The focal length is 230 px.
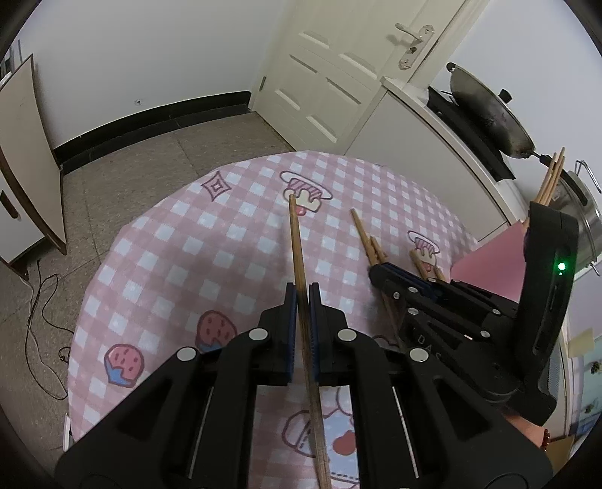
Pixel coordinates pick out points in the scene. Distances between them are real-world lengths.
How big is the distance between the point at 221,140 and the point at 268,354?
4.394 ft

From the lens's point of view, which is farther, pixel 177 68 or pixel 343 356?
pixel 177 68

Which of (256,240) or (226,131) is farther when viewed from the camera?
(226,131)

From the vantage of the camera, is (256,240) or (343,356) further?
(256,240)

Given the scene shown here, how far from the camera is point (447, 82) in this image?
0.629m

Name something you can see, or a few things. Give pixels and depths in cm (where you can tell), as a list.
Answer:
- wooden chopstick (297, 241)
- steel pot (579, 214)
- wok (485, 113): 35.9 cm
- door (339, 64): 91.1 cm
- pink checked tablecloth (188, 241): 14.8 cm
- white counter (433, 132): 38.8 cm

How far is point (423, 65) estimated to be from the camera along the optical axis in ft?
2.130

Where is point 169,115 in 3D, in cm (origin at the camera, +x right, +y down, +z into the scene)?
(-80.9, -70.8, 111.2)

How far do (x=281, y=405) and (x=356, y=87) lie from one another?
1.154 m

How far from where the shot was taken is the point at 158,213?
0.486 ft

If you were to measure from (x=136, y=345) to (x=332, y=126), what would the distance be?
122.3 cm

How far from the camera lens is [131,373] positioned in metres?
0.089

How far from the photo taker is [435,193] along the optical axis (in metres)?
0.439

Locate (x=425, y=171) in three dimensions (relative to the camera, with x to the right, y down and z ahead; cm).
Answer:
(26.3, -12.9, 43.8)

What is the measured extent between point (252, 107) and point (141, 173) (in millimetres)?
927

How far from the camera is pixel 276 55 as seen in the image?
43.99 inches

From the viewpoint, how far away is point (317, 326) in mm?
85

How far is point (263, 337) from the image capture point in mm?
76
